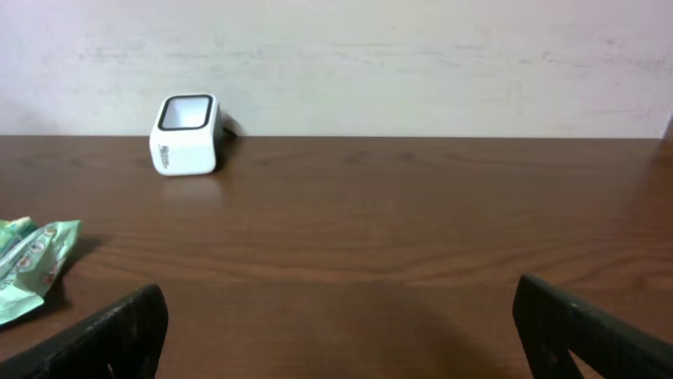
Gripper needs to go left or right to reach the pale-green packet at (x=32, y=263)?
Horizontally, the pale-green packet at (x=32, y=263) is offset from the gripper to the left.

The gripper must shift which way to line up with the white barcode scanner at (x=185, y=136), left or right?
With the gripper as reference, the white barcode scanner at (x=185, y=136) sits to the left.

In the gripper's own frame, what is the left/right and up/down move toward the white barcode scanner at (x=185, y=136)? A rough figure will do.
The in-plane displacement from the gripper axis to the white barcode scanner at (x=185, y=136) amounts to 21 centimetres left and 6 centimetres down.

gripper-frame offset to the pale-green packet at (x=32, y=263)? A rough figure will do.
Measured from the fingertips in gripper coordinates, the pale-green packet at (x=32, y=263) lies 27 centimetres left, 12 centimetres down and 17 centimetres forward.

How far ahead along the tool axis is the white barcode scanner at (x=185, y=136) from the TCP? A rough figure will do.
Ignoring sideways offset, the white barcode scanner at (x=185, y=136) is ahead of the fingertips along the approach axis by 38 centimetres.

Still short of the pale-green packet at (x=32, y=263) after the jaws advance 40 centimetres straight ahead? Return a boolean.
False

